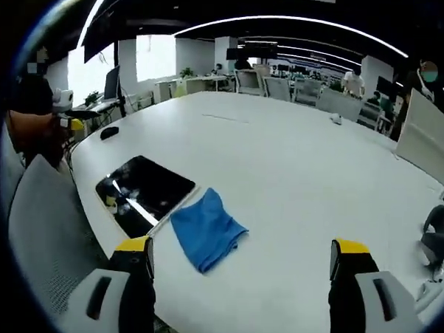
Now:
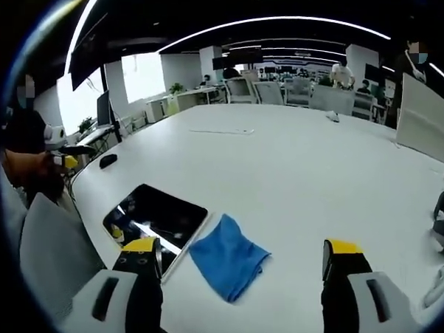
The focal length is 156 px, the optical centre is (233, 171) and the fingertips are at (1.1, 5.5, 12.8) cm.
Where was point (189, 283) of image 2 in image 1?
[166, 250]
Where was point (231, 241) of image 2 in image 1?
[212, 213]
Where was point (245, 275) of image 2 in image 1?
[219, 248]
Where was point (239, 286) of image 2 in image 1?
[211, 258]
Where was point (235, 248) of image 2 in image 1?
[214, 220]
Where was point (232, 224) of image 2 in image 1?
[215, 197]
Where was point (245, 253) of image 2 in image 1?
[223, 227]
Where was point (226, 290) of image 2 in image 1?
[199, 260]
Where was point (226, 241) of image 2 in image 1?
[206, 212]
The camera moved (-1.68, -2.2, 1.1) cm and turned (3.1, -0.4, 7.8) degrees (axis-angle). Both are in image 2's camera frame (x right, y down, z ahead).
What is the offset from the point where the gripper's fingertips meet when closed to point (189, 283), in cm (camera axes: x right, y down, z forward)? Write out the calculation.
In image 1: (166, 250)
Lens distortion: too large to triangulate
Depth ≈ 16.2 cm
Right of the camera ≈ -5.8 cm
Down from the camera ≈ 15.0 cm
From the fingertips = (right, down, depth) − fingertips = (-5.8, 15.0, 16.2) − (1.1, 5.5, 12.8) = (-6.9, 9.5, 3.4) cm
Would the fingertips close on that exact spot? no
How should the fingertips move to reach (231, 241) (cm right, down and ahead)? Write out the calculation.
In image 1: (212, 213)
Lens distortion: too large to triangulate
Depth ≈ 20.0 cm
Right of the camera ≈ -0.2 cm
Down from the camera ≈ 9.7 cm
From the fingertips = (right, down, depth) − fingertips = (-0.2, 9.7, 20.0) − (1.1, 5.5, 12.8) = (-1.3, 4.2, 7.2) cm
Would the fingertips close on that exact spot? no
